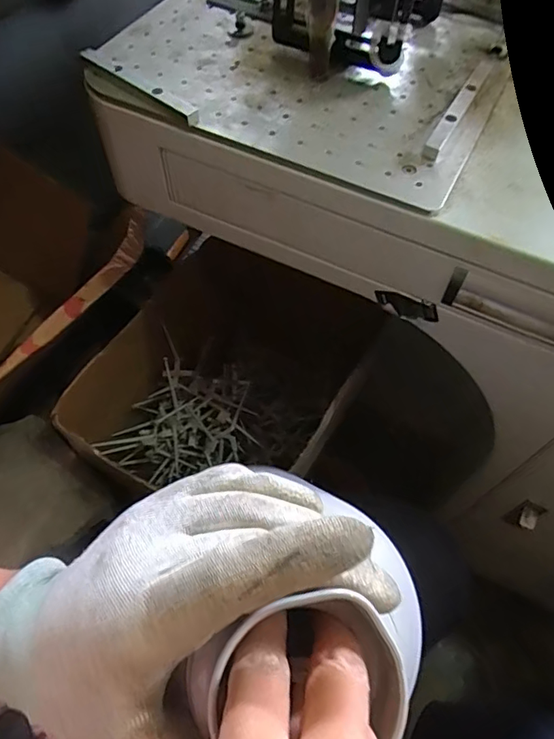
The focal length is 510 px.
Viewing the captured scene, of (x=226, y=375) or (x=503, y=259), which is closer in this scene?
(x=503, y=259)

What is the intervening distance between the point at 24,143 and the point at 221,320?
38.2 centimetres

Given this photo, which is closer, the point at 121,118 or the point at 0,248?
the point at 121,118

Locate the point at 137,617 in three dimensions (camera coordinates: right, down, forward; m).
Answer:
(-0.046, 0.082, 0.168)

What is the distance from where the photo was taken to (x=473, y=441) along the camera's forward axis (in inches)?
31.77

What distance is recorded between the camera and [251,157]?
40.6 centimetres

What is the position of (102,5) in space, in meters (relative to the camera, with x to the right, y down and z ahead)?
(-0.252, -0.525, 0.733)

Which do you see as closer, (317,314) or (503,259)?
(503,259)

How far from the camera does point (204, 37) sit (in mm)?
476

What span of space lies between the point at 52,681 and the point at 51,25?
814 mm

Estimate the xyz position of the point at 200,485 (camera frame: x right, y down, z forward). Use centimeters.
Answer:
(-3.3, 5.0, 21.8)

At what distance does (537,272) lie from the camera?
36.4cm

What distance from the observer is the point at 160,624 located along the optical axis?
165 mm

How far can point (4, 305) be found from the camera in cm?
76.9

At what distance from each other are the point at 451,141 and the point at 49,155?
556mm

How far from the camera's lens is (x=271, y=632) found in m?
0.194

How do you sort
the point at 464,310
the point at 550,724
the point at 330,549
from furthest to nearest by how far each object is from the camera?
the point at 464,310 > the point at 550,724 > the point at 330,549

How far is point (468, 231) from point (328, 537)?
27.9 centimetres

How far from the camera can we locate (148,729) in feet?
0.591

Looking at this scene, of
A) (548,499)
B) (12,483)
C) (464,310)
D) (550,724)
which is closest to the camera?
(550,724)

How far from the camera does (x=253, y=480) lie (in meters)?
0.217

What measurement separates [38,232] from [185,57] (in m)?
0.443

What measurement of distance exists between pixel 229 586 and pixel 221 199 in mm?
385
